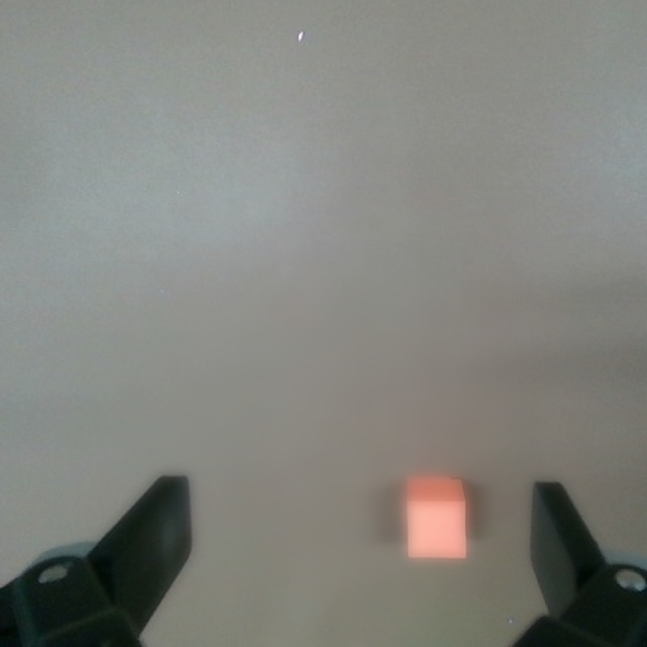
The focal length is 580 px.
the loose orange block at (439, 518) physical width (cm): 6.1
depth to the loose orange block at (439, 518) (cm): 59.4
